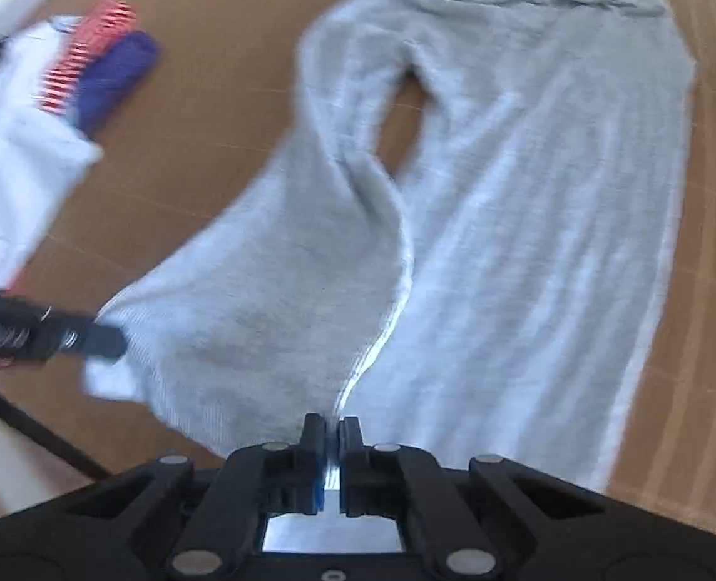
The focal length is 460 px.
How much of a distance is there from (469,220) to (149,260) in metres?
0.226

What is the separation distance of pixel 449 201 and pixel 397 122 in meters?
0.081

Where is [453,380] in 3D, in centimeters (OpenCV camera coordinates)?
(4.8, 4.4, 22.5)

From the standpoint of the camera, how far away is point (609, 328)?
212 mm

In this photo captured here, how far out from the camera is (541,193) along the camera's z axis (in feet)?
0.823

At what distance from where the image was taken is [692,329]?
7.95 inches

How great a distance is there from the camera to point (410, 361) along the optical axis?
235 mm

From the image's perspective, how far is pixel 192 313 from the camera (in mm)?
263

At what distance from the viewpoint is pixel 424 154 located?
279 millimetres

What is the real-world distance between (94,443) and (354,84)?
31.8 centimetres

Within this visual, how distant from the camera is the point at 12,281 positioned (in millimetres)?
389

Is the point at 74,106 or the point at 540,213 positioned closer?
the point at 540,213

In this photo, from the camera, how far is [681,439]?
0.605 ft

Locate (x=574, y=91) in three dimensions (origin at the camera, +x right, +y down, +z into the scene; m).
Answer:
(0.151, -0.140, 0.277)

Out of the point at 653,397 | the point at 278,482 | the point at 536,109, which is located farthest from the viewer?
the point at 536,109

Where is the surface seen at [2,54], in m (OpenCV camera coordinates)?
(-0.408, -0.289, 0.371)

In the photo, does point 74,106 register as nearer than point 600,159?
No

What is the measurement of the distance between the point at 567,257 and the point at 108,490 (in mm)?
233

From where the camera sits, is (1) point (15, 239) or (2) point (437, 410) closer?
(2) point (437, 410)

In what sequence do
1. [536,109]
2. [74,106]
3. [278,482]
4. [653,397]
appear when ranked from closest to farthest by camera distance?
[278,482] < [653,397] < [536,109] < [74,106]

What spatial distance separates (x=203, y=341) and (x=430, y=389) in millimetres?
129

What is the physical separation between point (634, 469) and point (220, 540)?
0.209 m

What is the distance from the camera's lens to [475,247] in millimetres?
247
